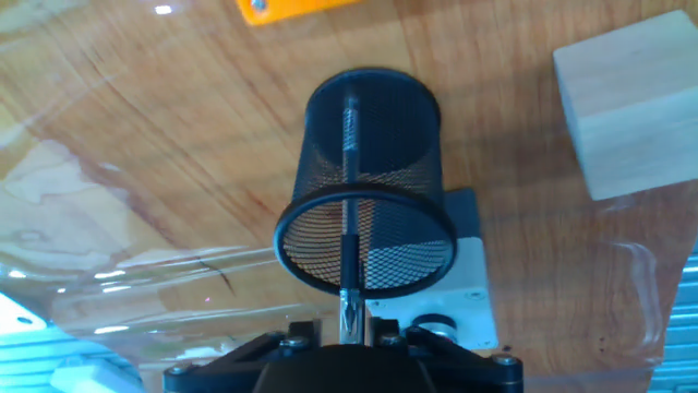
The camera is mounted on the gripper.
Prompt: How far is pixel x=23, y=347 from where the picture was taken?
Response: 59.0 cm.

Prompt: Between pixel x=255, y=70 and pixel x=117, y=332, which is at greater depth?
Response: Pixel x=117, y=332.

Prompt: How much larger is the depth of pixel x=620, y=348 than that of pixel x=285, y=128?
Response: 18.5 cm.

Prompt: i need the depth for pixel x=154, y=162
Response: 34.0 cm.

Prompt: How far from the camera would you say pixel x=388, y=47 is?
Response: 26.2 cm.

